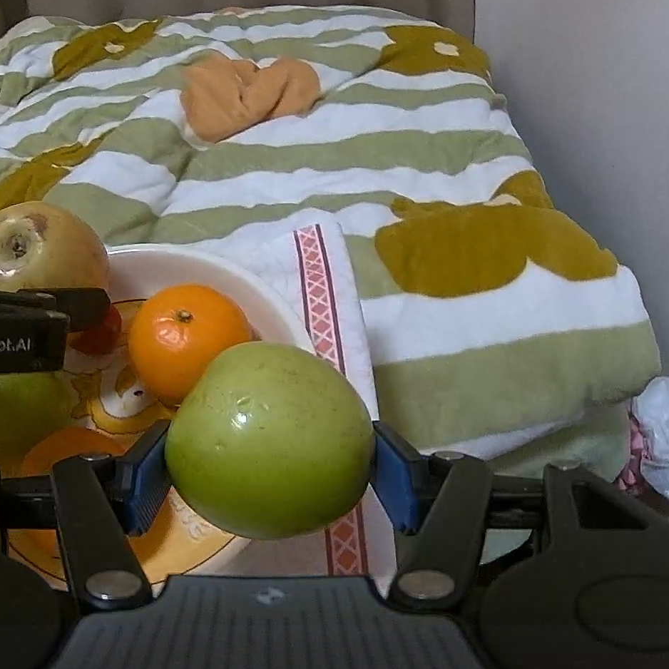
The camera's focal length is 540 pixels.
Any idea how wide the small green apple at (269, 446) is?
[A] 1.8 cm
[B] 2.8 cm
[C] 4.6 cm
[C] 4.6 cm
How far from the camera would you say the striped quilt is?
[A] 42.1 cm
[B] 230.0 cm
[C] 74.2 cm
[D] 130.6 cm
[C] 74.2 cm
